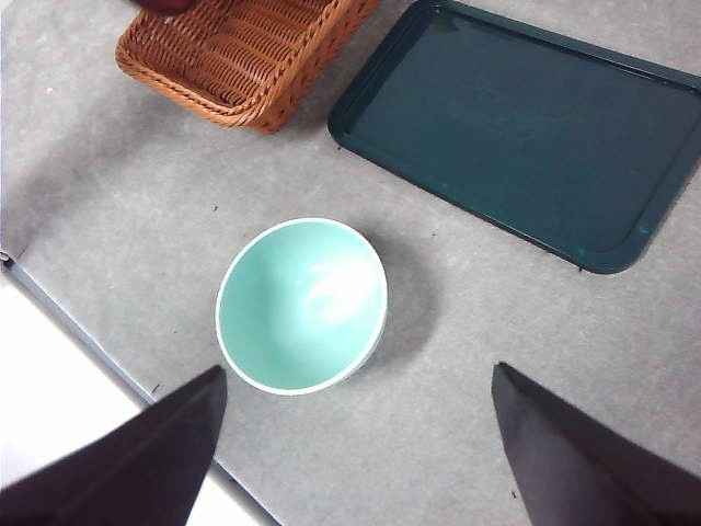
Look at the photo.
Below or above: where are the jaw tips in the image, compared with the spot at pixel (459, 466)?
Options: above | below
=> above
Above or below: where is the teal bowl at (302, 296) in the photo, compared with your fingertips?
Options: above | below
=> above
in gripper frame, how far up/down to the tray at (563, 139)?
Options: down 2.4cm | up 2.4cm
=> up 2.4cm
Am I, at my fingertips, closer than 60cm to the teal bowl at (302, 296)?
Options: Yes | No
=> Yes
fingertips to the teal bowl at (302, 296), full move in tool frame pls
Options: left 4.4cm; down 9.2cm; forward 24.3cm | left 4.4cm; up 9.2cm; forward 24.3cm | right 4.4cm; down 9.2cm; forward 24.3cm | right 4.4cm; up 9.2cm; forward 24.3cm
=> left 4.4cm; down 9.2cm; forward 24.3cm
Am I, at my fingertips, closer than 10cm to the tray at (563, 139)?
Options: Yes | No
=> No
